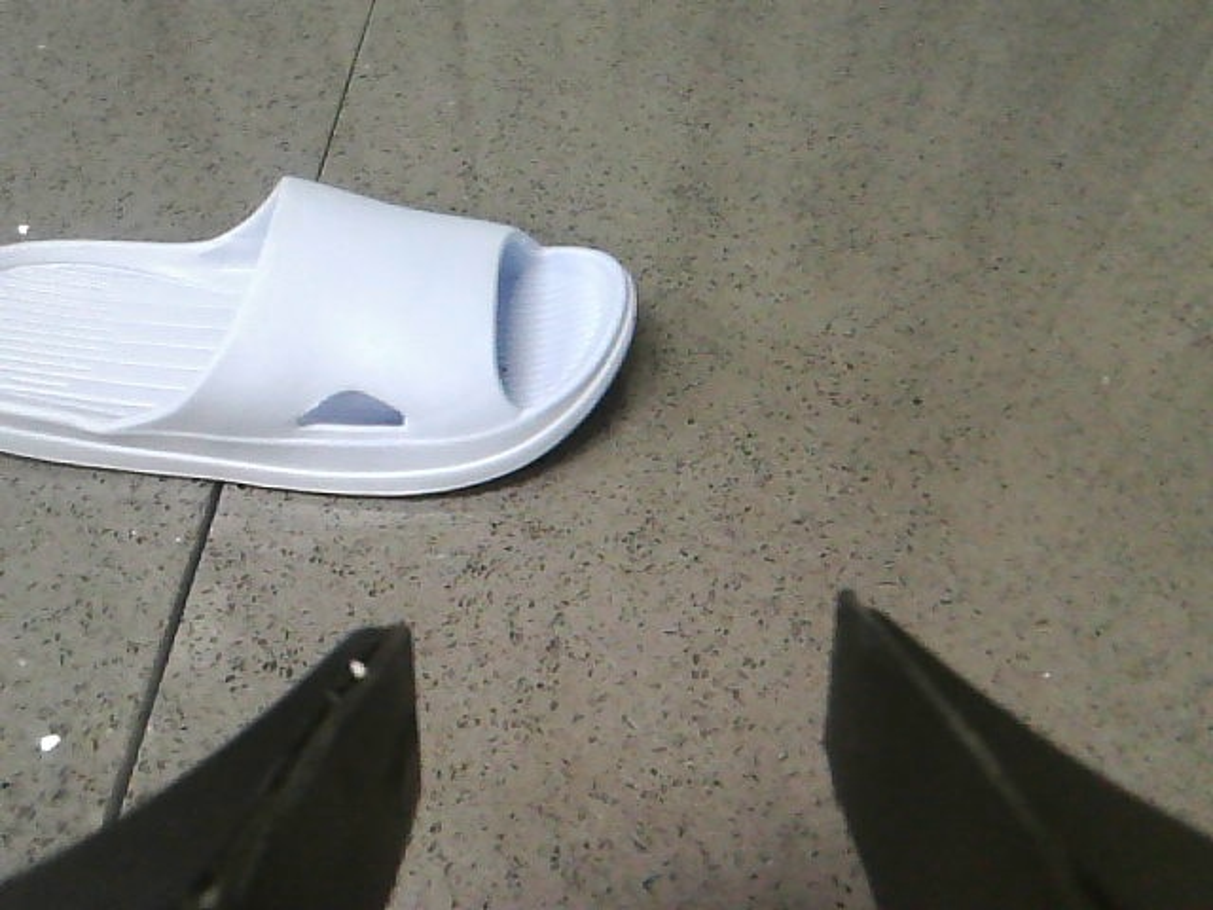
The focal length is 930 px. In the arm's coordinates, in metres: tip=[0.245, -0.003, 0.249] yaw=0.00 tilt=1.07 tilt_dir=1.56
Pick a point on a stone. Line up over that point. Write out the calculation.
Stone: pixel (190, 548)
Going straight down, the gripper lands: below the picture
Offset right in the picture ≈ -0.131 m
Offset up in the picture ≈ 0.112 m
Picture right, in the arm's axes = (cos(yaw), sin(yaw)) = (cos(0.00), sin(0.00)) = (1.000, 0.000)
Picture up, in the arm's axes = (-sin(yaw), cos(yaw)) = (0.000, 1.000)
Move = offset right × picture right + offset up × picture up = -0.131 × (1.000, 0.000) + 0.112 × (0.000, 1.000) = (-0.131, 0.112) m
Target = tip + move = (0.245, -0.003) + (-0.131, 0.112) = (0.114, 0.109) m
Length of the move = √((-0.131)² + 0.112²) = 0.172 m
Already lined up (within 0.02 m)? 0.172 ≥ 0.02, so no
